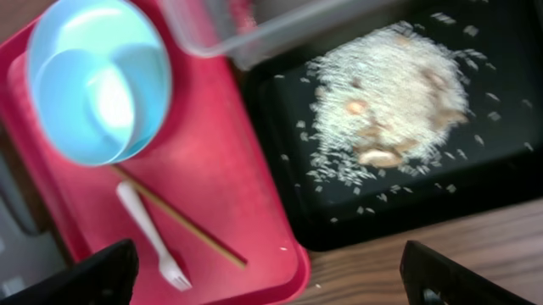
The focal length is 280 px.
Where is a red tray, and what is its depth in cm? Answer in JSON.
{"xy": [200, 165], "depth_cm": 31.6}
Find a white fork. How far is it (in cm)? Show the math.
Position in the image: (170, 270)
Edges: (119, 184), (182, 289)
Size in the image = √((182 - 119)² + (289 - 184)²) = 122 px
Real size ≈ 15.5 cm
Distance = focal length × real size / size in the image = 280 × 15.5 / 122 = 35.6 cm
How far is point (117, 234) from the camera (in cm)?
36.1
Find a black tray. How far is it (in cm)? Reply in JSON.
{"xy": [495, 178], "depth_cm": 25.3}
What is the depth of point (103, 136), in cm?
33.1
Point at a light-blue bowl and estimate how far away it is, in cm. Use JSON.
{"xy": [95, 34], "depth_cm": 31.0}
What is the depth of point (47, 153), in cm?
36.3
